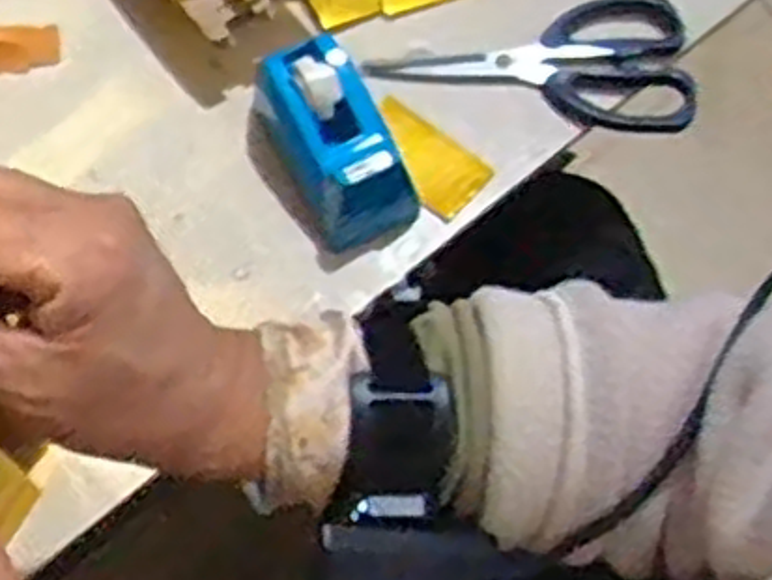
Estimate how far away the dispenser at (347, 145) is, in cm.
60.0
